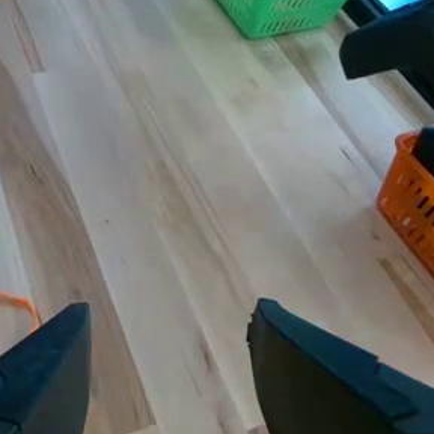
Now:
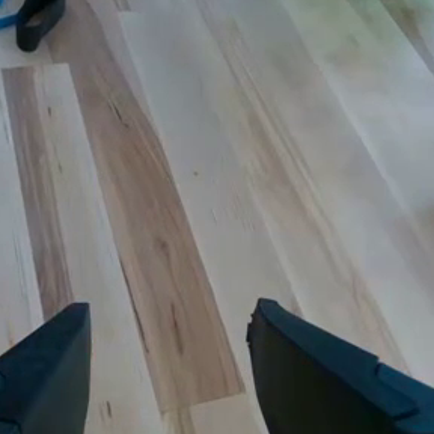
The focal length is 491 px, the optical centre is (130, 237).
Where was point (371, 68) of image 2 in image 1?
[269, 107]
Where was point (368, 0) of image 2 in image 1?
[266, 44]
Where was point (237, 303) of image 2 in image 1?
[147, 341]
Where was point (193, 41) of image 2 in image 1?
[103, 96]
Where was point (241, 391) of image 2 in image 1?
[151, 424]
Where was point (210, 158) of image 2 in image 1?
[120, 206]
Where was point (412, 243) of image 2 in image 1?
[308, 268]
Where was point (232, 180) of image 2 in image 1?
[141, 224]
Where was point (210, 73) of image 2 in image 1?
[119, 124]
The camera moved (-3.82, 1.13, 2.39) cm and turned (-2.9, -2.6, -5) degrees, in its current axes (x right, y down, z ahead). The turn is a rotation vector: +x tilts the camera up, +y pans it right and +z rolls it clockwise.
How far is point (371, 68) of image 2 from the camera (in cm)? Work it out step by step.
Same point in image 1: (269, 107)
Lens distortion: small
Corrected for the turn = (269, 107) rotated by (2.9, 2.6, 5) degrees = (308, 92)
Shift in x = 308 - 371 = -63 px
Pixels from centre = 308 - 130 = 178 px
Depth = (focal length * move right - pixels from centre * move ahead) / shift = (491 * (-3.82) - 178 * 2.39) / (-63) = (-1875.62 - 425.42) / (-63) = -2301.04 / (-63) = 36.5 cm
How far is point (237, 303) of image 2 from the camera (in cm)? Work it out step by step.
Same point in image 1: (147, 341)
Lens distortion: small
Corrected for the turn = (147, 341) rotated by (2.9, 2.6, 5) degrees = (161, 318)
Shift in x = 161 - 237 = -76 px
Pixels from centre = 161 - 130 = 31 px
Depth = (focal length * move right - pixels from centre * move ahead) / shift = (491 * (-3.82) - 31 * 2.39) / (-76) = (-1875.62 - 74.09) / (-76) = -1949.71 / (-76) = 25.7 cm
